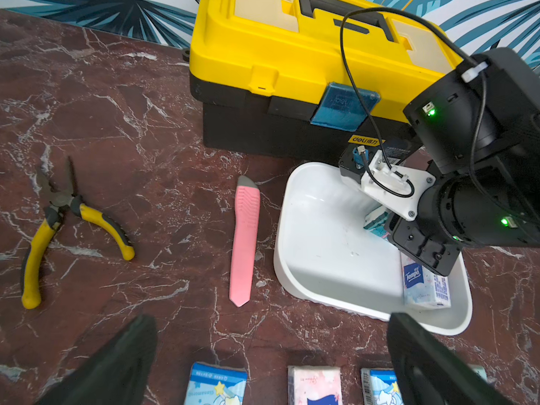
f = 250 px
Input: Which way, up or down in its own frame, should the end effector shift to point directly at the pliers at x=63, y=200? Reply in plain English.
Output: In the gripper frame, pointing straight at the pliers at x=63, y=200 requires the gripper to move down.
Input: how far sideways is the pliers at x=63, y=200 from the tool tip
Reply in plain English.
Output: For the fingers to line up with the pliers at x=63, y=200, the hand should shift 0.235 m to the left.
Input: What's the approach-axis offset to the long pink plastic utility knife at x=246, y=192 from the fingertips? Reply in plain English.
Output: The long pink plastic utility knife at x=246, y=192 lies ahead of the gripper tips, along the gripper axis, by 0.236 m.
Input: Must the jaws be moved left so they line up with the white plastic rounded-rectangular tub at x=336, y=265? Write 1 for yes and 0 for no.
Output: 0
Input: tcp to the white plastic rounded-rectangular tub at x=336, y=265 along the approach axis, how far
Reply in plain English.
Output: Depth-wise, along the approach, the white plastic rounded-rectangular tub at x=336, y=265 lies in front of the fingers by 0.189 m.
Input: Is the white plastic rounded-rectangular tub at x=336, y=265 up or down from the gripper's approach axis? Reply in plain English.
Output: For pointing at the white plastic rounded-rectangular tub at x=336, y=265, the required vertical shift in the gripper's own frame is down.
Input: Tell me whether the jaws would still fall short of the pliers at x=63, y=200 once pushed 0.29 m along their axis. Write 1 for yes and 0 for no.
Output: 0
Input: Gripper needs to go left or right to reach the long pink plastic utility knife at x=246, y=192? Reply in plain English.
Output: In this image, the long pink plastic utility knife at x=246, y=192 sits on the gripper's left.
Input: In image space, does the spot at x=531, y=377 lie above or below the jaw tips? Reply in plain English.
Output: In the image, the spot at x=531, y=377 is below the jaw tips.
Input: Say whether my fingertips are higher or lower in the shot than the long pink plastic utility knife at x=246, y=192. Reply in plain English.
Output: The fingertips are lower in the shot.
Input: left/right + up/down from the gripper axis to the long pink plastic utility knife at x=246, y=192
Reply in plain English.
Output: The in-plane displacement from the gripper axis to the long pink plastic utility knife at x=246, y=192 amounts to 0.034 m to the left and 0.074 m down.
